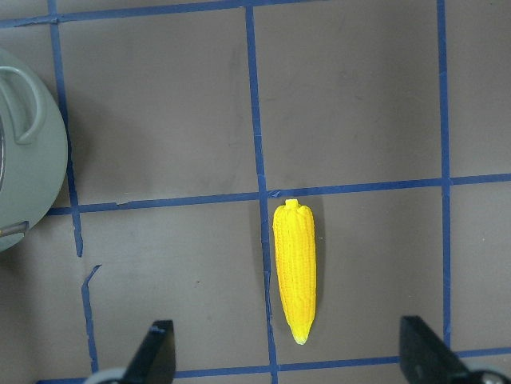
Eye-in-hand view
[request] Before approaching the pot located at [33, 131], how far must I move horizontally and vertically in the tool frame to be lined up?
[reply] left by 22.9 cm; up by 9.6 cm
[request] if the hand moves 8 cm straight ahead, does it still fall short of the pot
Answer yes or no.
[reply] yes
